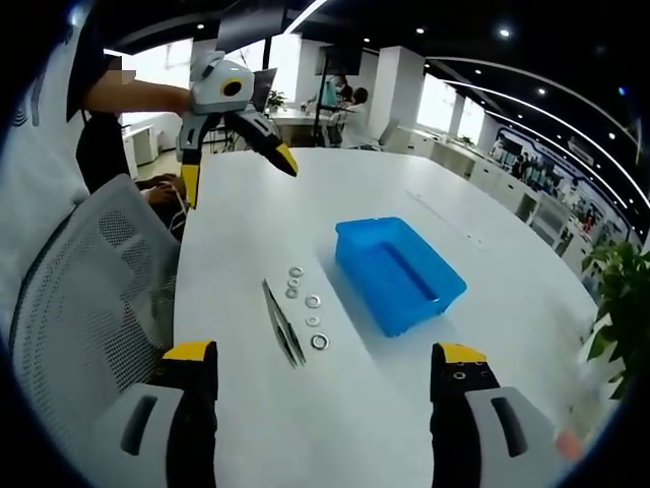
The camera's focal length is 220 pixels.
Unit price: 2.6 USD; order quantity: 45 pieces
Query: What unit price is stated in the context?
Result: The stated unit price is 2.6 USD.
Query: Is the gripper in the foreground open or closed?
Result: It is open.
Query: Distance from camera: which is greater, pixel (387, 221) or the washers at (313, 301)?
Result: Pixel (387, 221) is the farther one.
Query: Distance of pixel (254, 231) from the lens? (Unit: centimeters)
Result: Somewhere near 35.7 cm.
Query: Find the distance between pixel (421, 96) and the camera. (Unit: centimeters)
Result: It's roughly 354.0 cm from the lens.
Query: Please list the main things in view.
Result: Table, blue bin, tweezers, washers, grippers, mesh chair, plant
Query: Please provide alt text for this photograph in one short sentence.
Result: An open gripper faces a white table holding a blue bin, tweezers and a row of washers.
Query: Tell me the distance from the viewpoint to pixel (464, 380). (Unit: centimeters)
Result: About 6.5 cm.
